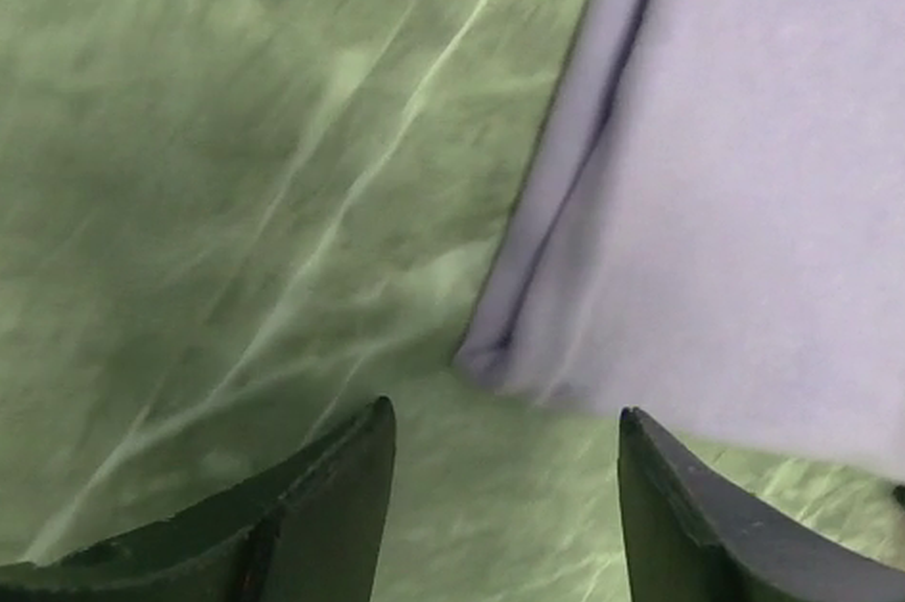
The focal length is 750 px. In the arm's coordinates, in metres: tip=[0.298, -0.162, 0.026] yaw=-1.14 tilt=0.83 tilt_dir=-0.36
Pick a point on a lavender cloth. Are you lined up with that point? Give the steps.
Lavender cloth: pixel (817, 160)
Going straight down, the gripper lands at: (456, 393)
Offset right in the picture ≈ 0.099 m
Offset up in the picture ≈ 0.046 m
Picture right, in the arm's axes = (cos(yaw), sin(yaw)) = (cos(-1.14), sin(-1.14)) = (0.418, -0.909)
Picture up, in the arm's axes = (-sin(yaw), cos(yaw)) = (0.909, 0.418)
Move = offset right * picture right + offset up * picture up = 0.099 * (0.418, -0.909) + 0.046 * (0.909, 0.418) = (0.083, -0.071) m
Goal = tip + move = (0.298, -0.162) + (0.083, -0.071) = (0.381, -0.233) m
Length of the move = sqrt(0.083^2 + (-0.071)^2) = 0.109 m
Lined up (within 0.02 m)? 0.109 >= 0.02, so no
